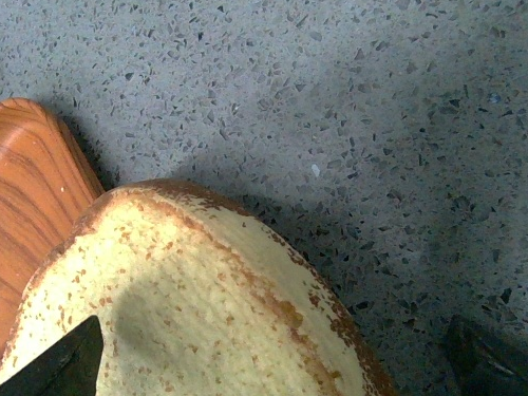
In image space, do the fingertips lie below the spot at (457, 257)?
yes

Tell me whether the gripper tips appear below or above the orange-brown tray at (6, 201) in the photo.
below

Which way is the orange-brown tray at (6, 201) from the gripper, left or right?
left

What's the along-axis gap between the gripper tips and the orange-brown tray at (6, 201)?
9 cm

